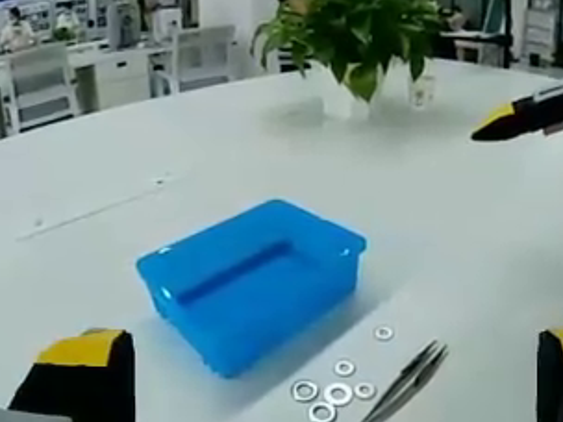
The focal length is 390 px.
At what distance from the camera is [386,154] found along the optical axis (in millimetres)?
647

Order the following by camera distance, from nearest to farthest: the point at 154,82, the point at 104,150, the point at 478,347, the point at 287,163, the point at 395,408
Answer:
1. the point at 395,408
2. the point at 478,347
3. the point at 287,163
4. the point at 104,150
5. the point at 154,82

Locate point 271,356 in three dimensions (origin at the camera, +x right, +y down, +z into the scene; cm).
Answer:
(-1.0, 11.4, 29.3)

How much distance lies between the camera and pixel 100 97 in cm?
239.2

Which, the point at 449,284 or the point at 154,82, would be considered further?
the point at 154,82

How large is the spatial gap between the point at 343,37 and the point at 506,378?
648 mm

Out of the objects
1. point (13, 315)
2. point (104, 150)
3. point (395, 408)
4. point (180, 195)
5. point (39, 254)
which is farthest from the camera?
point (104, 150)

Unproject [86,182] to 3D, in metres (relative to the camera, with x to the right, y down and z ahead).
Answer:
(-0.327, -0.038, 0.594)

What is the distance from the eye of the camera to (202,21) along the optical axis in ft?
11.45

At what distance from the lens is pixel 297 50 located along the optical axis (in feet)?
2.57

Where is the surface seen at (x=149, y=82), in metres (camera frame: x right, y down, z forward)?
(-0.944, -0.862, 2.518)

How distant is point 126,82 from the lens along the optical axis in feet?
8.00

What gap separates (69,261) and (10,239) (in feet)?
0.42

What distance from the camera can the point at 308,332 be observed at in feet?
1.03

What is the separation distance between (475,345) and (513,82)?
1369 mm

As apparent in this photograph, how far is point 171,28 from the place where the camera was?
3135mm

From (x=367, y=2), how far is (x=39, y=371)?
0.79 meters

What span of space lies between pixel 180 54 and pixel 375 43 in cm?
210.8

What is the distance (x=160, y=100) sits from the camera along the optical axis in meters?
1.08

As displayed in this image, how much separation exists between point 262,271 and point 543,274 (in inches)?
11.38

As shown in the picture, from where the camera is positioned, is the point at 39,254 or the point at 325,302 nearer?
the point at 325,302

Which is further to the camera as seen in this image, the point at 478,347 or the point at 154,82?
the point at 154,82

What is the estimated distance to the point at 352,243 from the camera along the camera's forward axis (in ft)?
1.13
